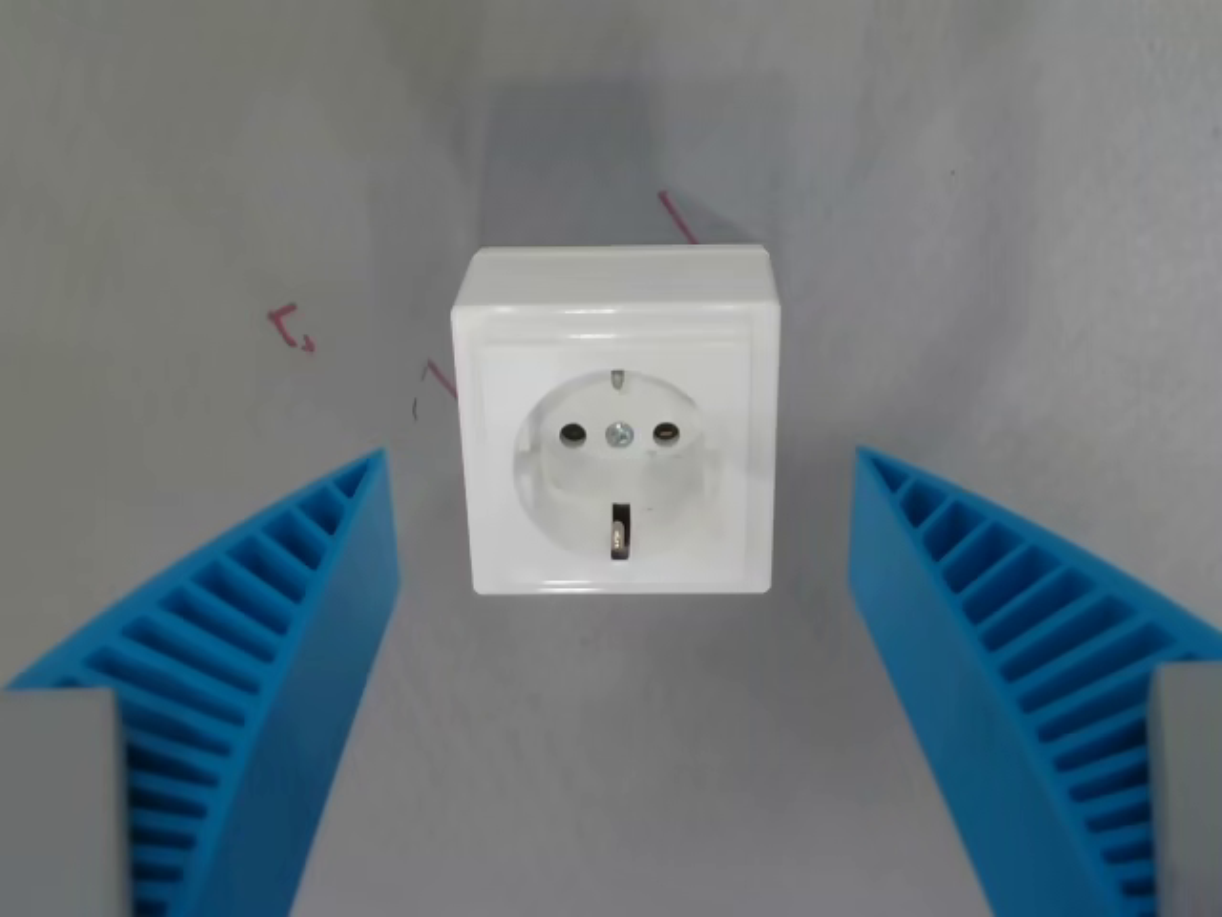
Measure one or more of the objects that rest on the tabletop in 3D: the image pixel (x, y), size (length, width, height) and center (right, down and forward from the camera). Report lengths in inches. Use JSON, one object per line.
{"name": "white power socket", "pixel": [617, 407], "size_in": [2.4, 2.3, 2.0], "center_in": [0.1, -0.4, 9.5]}

